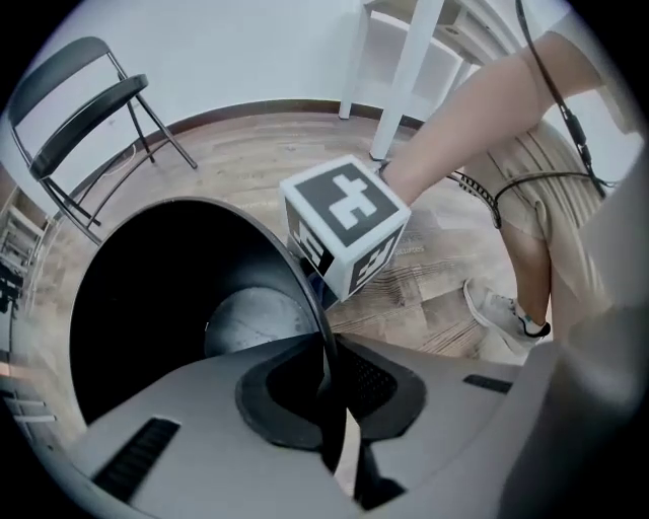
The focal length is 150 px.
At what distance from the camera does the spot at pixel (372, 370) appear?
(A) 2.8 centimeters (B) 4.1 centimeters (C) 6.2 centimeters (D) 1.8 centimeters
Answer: C
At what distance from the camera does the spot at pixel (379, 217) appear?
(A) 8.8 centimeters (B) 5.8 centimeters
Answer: A
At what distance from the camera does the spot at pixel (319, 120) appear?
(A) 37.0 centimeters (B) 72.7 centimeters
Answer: B
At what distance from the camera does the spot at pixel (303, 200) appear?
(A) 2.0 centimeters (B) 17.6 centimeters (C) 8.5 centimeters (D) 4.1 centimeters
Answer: C
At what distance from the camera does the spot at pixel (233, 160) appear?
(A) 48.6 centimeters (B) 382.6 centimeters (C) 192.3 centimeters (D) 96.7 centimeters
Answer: A
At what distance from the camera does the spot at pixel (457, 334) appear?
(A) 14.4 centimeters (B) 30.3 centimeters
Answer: B
